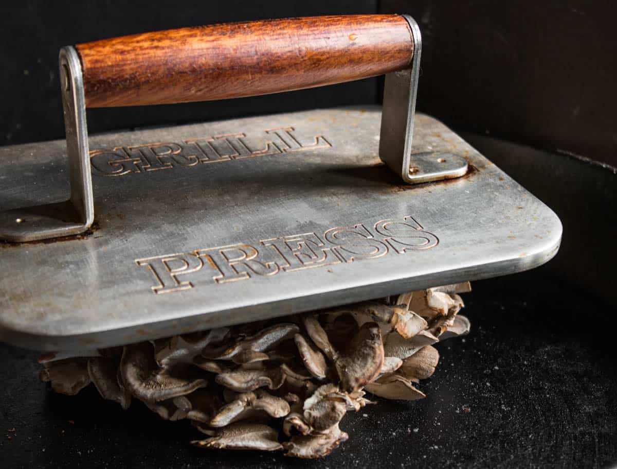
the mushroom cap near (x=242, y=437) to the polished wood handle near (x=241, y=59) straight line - 13 centimeters
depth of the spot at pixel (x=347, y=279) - 44 centimeters
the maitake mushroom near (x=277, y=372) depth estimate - 46 centimeters
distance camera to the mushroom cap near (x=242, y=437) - 46 centimeters
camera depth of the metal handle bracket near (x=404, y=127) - 49 centimeters
